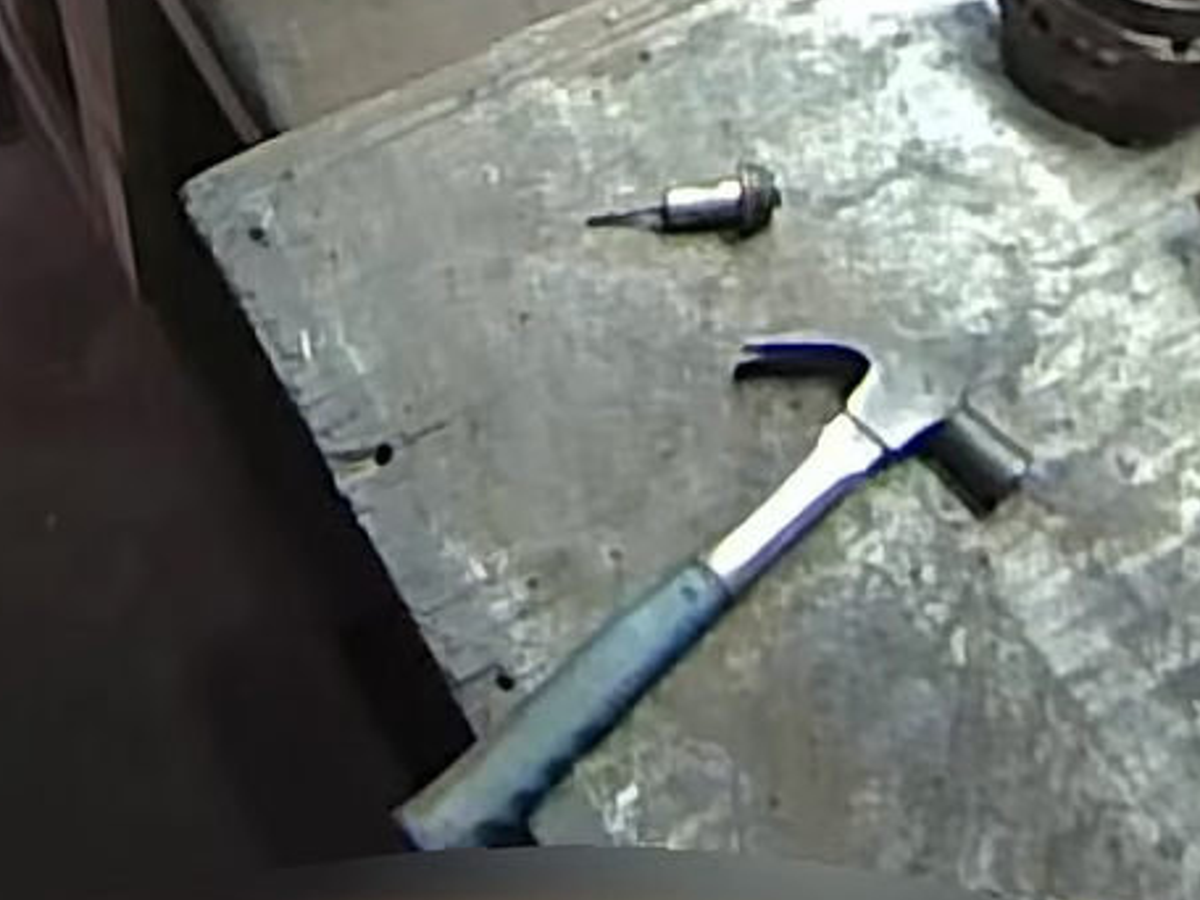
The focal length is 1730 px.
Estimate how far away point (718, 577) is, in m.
0.77
